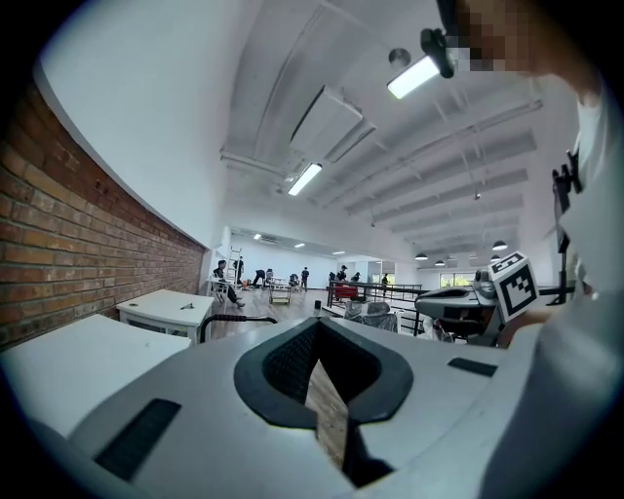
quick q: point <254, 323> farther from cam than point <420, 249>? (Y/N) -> N
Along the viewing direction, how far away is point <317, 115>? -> 4 ft
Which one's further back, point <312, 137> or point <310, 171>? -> point <310, 171>
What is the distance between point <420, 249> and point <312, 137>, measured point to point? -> 20 ft
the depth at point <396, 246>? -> 21 ft
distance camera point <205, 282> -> 10 ft
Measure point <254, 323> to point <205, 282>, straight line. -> 5 ft
